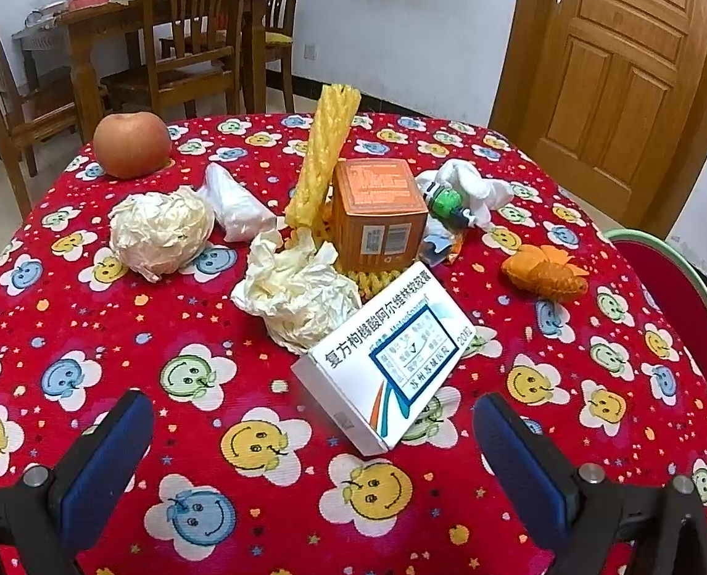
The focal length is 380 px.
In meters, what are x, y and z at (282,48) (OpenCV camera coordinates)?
(-0.309, -1.131, 1.517)

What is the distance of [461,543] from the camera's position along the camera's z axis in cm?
12.8

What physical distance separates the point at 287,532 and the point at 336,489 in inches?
1.10

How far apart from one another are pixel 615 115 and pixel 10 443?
2.050m

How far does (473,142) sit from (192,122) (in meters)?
0.346

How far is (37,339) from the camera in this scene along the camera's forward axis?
16.7 cm

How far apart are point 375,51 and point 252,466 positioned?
2035 millimetres

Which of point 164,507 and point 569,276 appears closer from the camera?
point 164,507

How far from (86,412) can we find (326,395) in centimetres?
12.1

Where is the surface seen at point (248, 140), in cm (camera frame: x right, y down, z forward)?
(-10.9, -15.7, 37.1)

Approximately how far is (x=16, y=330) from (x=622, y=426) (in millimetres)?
375

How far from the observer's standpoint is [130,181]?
0.982ft

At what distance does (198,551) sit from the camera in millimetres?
114

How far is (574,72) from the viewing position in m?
1.344

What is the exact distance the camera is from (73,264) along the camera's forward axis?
21.3 cm

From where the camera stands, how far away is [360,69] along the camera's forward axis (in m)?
1.817

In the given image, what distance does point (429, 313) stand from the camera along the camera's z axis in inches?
7.09

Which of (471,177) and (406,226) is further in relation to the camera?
(471,177)

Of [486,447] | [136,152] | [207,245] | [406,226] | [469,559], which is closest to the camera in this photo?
[486,447]

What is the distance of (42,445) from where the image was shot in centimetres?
12.6

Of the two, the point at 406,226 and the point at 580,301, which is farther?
the point at 580,301

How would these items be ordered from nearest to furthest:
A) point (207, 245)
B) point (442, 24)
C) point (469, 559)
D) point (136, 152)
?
point (469, 559) < point (207, 245) < point (136, 152) < point (442, 24)

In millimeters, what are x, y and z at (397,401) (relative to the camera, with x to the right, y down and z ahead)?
(18, 45, 146)
